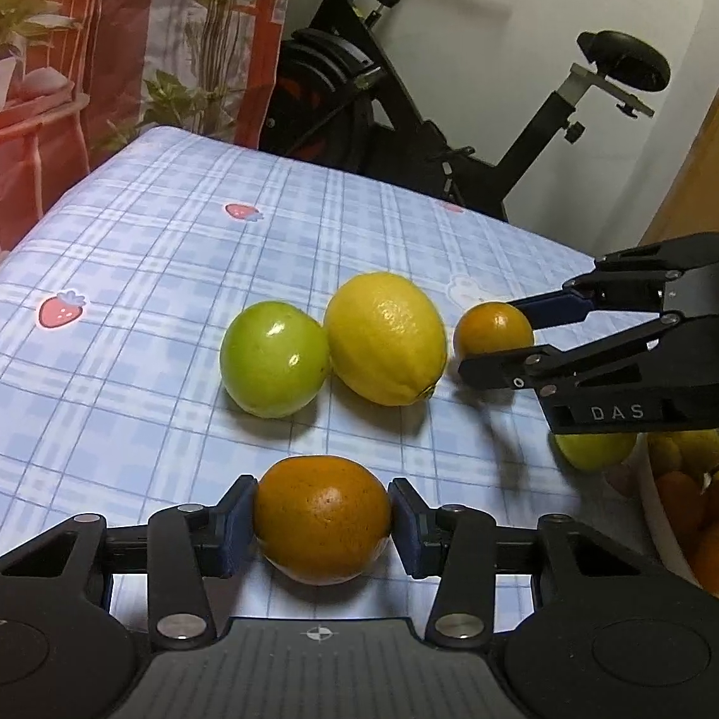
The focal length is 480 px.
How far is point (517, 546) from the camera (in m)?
0.09
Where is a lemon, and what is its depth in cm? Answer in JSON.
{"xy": [383, 326], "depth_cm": 18.1}
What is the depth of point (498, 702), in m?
0.04
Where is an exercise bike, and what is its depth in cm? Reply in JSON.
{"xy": [334, 69], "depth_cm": 87.7}
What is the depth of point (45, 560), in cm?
7.7
